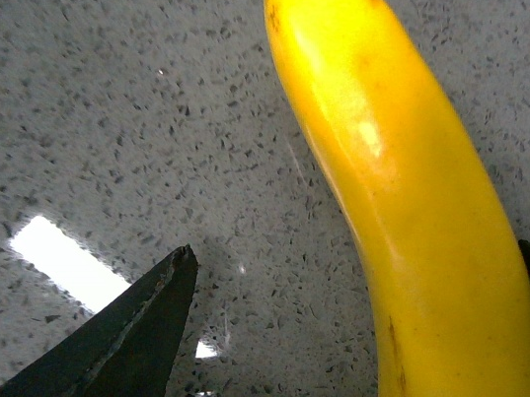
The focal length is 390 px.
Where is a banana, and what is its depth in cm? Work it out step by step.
Location: (390, 180)
Endpoints: (338, 199), (478, 155)
Apparent size = sqrt((478 - 338)^2 + (199 - 155)^2) = 147 px
Real size: about 3.5 cm
Depth = focal length * real size / apparent size = 390 * 3.5 / 147 = 9.3 cm
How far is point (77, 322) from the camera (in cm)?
10.8
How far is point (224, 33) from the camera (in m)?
0.132
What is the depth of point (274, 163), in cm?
12.4
